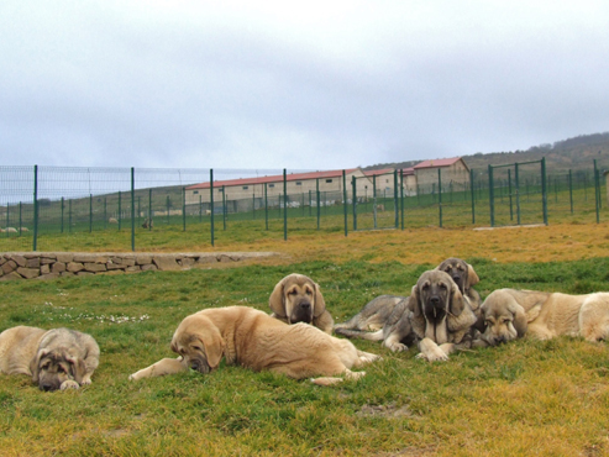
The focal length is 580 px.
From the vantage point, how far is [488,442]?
3718mm

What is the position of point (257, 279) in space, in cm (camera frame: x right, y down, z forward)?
(-116, 127, 1440)

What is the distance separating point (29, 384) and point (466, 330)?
4.93m

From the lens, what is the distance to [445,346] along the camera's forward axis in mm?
6464

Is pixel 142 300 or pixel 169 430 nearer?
pixel 169 430

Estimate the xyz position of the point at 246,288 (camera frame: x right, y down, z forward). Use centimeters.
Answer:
(-135, 139, 1348)

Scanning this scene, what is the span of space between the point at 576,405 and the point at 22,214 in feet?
68.6

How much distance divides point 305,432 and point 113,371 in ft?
11.8

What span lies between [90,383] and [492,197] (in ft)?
75.9

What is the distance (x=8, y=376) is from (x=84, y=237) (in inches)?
749

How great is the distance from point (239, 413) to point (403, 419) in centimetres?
123

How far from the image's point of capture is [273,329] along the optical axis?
590 cm

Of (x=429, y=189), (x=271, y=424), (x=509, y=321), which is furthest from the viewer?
(x=429, y=189)

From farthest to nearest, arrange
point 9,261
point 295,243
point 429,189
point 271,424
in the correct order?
1. point 429,189
2. point 295,243
3. point 9,261
4. point 271,424

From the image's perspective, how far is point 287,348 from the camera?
5657 millimetres

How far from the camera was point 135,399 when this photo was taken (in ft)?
16.7

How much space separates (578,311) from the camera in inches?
267

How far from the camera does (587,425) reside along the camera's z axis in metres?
3.91

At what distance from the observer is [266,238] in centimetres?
2526

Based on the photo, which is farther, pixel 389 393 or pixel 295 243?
pixel 295 243

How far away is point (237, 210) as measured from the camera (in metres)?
35.8

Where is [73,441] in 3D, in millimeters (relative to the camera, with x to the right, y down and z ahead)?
(-1598, 1475, 4028)
